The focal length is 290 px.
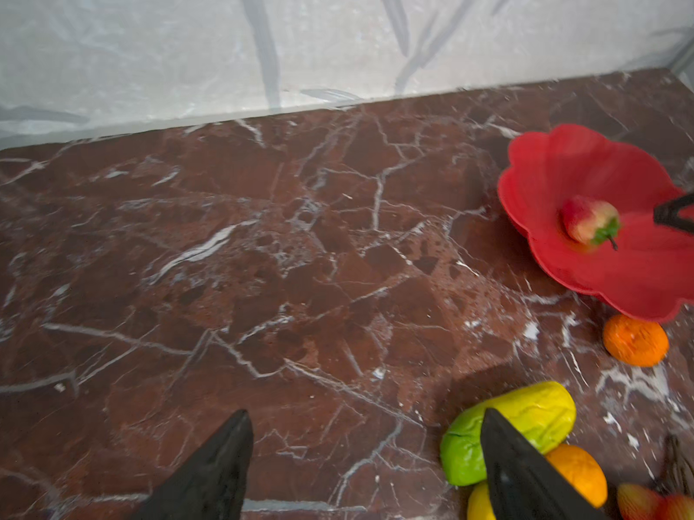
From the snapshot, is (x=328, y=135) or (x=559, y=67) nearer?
(x=328, y=135)

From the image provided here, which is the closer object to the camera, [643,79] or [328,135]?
[328,135]

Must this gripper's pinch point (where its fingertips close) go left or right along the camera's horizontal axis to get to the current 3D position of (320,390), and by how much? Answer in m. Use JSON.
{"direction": "left", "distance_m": 0.030}

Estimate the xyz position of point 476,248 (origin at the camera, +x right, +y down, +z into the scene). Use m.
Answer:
(0.158, -0.013, 0.347)

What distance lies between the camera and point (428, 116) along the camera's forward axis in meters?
0.45

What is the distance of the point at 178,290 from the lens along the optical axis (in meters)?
0.31

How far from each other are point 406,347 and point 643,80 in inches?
27.17

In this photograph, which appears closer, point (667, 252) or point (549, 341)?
point (549, 341)

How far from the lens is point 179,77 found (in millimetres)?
401

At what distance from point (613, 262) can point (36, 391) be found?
61.5 cm

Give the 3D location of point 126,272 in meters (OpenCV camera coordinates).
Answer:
(-0.228, 0.012, 0.321)

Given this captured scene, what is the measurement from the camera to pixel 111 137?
0.40 m

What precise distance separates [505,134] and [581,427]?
374 mm

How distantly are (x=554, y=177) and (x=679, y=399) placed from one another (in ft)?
0.90

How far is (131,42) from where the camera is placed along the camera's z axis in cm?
35.9

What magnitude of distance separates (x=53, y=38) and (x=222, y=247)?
28.0 centimetres

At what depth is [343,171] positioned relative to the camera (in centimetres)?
39.1

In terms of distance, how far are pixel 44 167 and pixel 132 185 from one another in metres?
0.11

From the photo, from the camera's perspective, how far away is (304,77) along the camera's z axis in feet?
1.43

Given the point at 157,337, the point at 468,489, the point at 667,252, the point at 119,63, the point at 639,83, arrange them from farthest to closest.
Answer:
1. the point at 639,83
2. the point at 119,63
3. the point at 667,252
4. the point at 157,337
5. the point at 468,489

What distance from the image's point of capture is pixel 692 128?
467 millimetres

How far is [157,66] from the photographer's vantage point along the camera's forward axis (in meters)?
0.38

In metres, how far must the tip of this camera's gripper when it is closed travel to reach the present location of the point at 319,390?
0.20

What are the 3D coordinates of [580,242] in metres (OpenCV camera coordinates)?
(0.288, -0.021, 0.340)

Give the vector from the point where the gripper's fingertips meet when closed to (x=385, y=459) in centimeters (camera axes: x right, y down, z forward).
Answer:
(2.9, 11.3, 16.0)

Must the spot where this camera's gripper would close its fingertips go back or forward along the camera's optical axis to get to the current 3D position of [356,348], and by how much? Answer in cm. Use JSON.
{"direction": "forward", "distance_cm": 20.0}

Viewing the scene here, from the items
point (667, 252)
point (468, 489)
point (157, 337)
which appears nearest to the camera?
point (468, 489)
